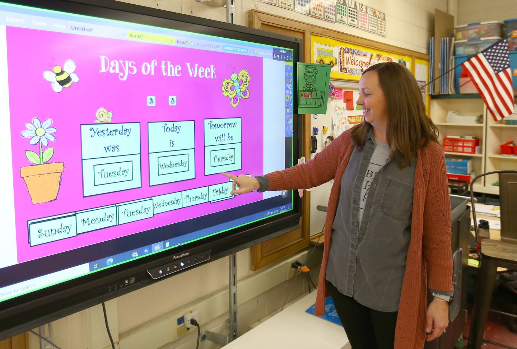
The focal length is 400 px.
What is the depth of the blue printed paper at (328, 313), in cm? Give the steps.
Edges: (305, 310), (342, 325)
True size ~ 20.6 cm
Apparent size = sqrt((342 - 305)**2 + (325 - 310)**2) = 40 px
Distance = focal length * true size / apparent size = 400 * 20.6 / 40 = 206.0 cm
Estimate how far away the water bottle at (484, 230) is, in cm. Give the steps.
Edges: (478, 221), (479, 243)
True size ~ 14.5 cm
Apparent size = sqrt((479 - 478)**2 + (243 - 221)**2) = 22 px
Distance = focal length * true size / apparent size = 400 * 14.5 / 22 = 263.6 cm
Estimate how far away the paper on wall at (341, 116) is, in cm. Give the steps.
Edges: (333, 99), (336, 137)
True size ~ 26.9 cm
Apparent size = sqrt((336 - 333)**2 + (137 - 99)**2) = 38 px
Distance = focal length * true size / apparent size = 400 * 26.9 / 38 = 283.2 cm
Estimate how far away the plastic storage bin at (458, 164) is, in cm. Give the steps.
Edges: (446, 165), (472, 166)
True size ~ 26.8 cm
Apparent size = sqrt((472 - 446)**2 + (166 - 165)**2) = 26 px
Distance = focal length * true size / apparent size = 400 * 26.8 / 26 = 412.3 cm
